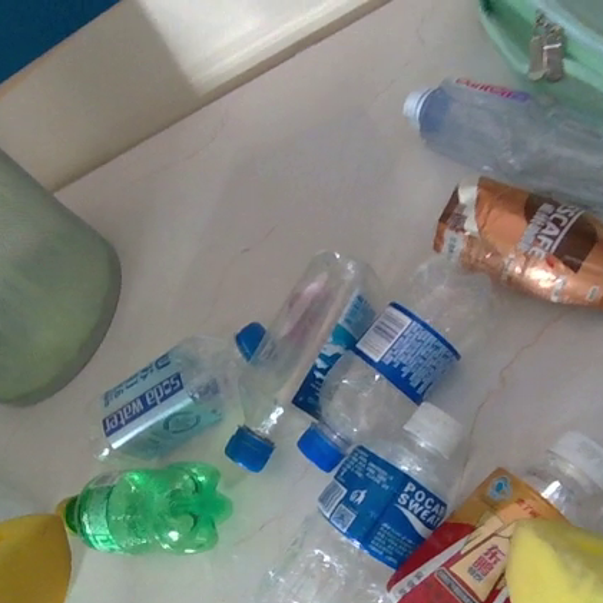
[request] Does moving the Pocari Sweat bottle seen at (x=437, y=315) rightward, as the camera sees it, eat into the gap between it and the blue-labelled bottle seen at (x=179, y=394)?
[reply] no
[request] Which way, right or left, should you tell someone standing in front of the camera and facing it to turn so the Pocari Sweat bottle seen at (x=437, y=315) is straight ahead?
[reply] left
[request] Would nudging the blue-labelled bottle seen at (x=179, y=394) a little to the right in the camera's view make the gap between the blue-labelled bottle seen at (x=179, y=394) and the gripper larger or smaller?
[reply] smaller
